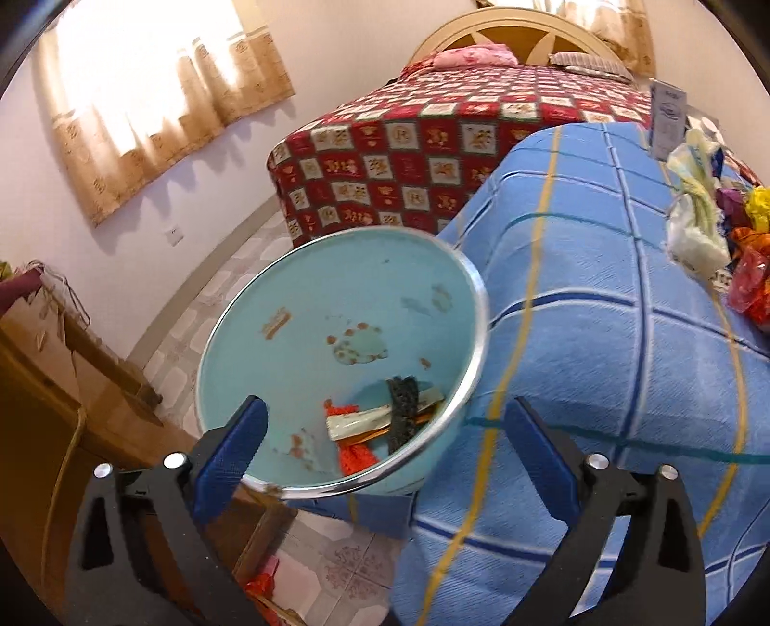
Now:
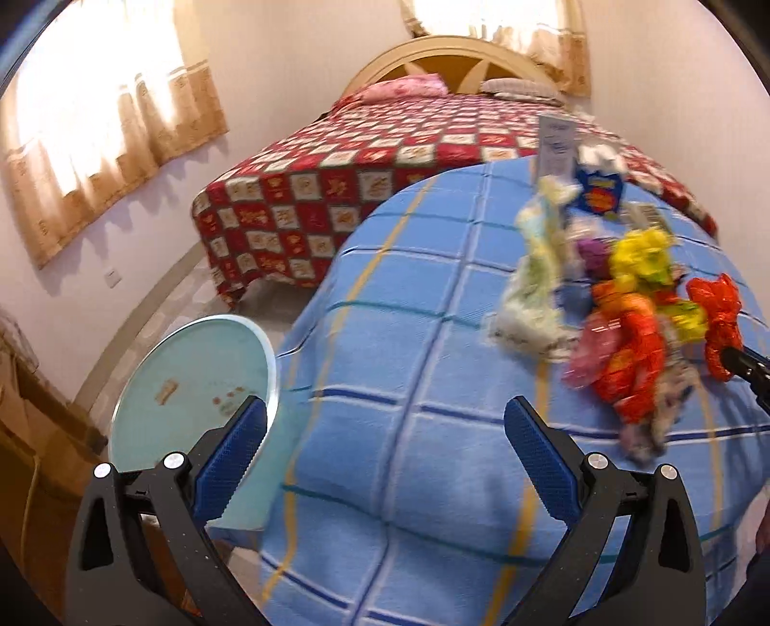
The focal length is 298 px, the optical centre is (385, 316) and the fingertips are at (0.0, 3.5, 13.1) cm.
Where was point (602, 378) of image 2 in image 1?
[756, 302]
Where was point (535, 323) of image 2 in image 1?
[714, 245]
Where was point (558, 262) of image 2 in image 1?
[713, 202]
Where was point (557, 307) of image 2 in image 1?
[722, 237]
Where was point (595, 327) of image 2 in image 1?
[753, 255]
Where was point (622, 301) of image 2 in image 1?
[764, 238]
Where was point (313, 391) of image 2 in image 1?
[511, 305]
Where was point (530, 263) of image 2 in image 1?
[693, 199]
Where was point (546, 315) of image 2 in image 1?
[718, 242]
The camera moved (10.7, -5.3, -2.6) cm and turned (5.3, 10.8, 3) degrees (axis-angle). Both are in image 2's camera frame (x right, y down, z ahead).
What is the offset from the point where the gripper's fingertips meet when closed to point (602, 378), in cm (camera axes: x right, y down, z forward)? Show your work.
Match in image 1: (756, 302)
Lens distortion: too large to triangulate
Depth: about 14.5 cm
Right of the camera: about 13.4 cm
Down from the camera: about 3.8 cm
From the fingertips = (right, down, depth) - fingertips = (13.4, 3.8, 14.5) - (0.0, 3.5, 13.1) = (13.4, 0.3, 1.4) cm
Between the fingers? no
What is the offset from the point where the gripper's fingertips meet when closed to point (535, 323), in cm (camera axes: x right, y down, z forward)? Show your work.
Match in image 1: (714, 245)
Lens distortion: too large to triangulate
Depth: about 17.3 cm
Right of the camera: about 9.6 cm
Down from the camera: about 0.4 cm
From the fingertips = (right, down, depth) - fingertips = (9.6, 0.4, 17.3) - (0.0, 3.5, 13.1) = (9.6, -3.1, 4.2) cm
Between the fingers? no
